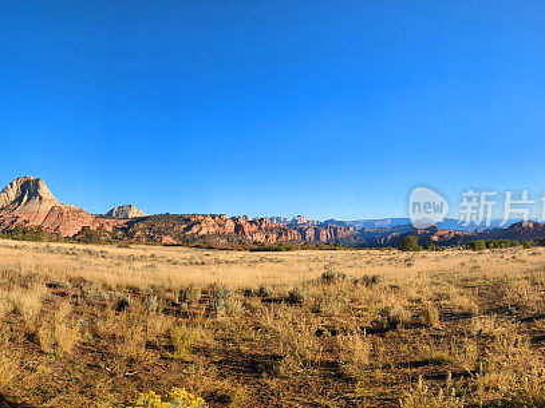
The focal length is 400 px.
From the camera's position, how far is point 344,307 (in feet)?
40.9

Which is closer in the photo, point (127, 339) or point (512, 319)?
point (127, 339)

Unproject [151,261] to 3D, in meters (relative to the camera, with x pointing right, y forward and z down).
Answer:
(-9.55, 29.51, 4.52)

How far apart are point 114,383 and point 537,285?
1458 centimetres

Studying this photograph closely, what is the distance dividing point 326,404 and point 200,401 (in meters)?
2.90

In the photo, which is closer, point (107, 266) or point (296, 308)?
point (296, 308)

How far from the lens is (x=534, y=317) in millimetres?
10937

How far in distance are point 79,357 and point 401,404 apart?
5312mm

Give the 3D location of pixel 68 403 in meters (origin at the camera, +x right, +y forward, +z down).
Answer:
(-2.92, 5.12, 2.89)

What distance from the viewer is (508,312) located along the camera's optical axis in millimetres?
11797

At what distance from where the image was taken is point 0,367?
5.18 metres

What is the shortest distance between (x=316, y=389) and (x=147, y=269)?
50.6 feet

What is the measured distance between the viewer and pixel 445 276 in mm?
20612

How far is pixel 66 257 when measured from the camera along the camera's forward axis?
26124mm

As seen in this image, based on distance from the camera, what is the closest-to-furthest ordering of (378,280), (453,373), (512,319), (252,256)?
(453,373) → (512,319) → (378,280) → (252,256)

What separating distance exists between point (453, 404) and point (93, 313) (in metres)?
8.07

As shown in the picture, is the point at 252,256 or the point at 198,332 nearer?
the point at 198,332

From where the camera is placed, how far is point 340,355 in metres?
8.18

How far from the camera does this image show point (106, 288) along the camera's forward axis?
1304cm

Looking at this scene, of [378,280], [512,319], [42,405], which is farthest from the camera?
[378,280]

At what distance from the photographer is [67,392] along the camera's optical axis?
541cm

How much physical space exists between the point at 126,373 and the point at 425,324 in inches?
285

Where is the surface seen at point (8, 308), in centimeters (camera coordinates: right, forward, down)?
(-653, 849, 262)
